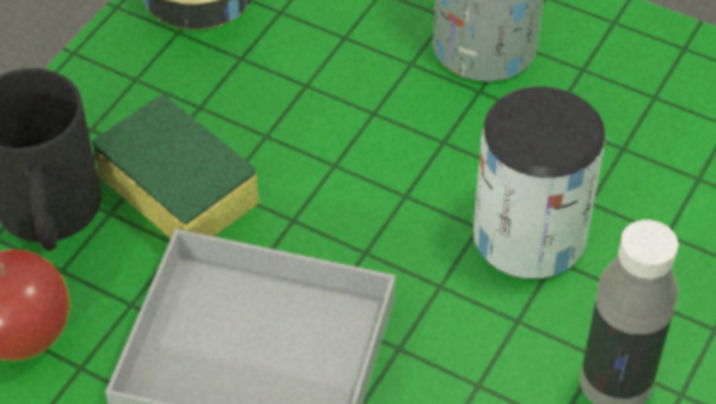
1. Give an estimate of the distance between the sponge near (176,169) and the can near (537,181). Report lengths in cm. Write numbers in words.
twenty-four centimetres
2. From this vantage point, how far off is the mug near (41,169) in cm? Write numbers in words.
ninety-six centimetres
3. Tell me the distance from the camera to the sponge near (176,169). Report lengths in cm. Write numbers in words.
one hundred two centimetres
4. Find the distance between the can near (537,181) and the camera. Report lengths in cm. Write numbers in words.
ninety-three centimetres
